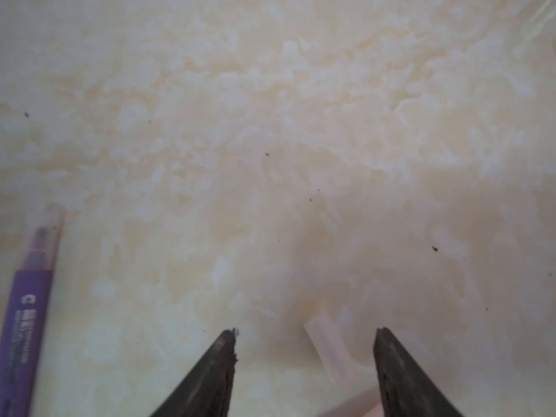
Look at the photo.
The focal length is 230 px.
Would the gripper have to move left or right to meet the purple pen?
Left.

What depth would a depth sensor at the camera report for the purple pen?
5.6 inches, roughly.

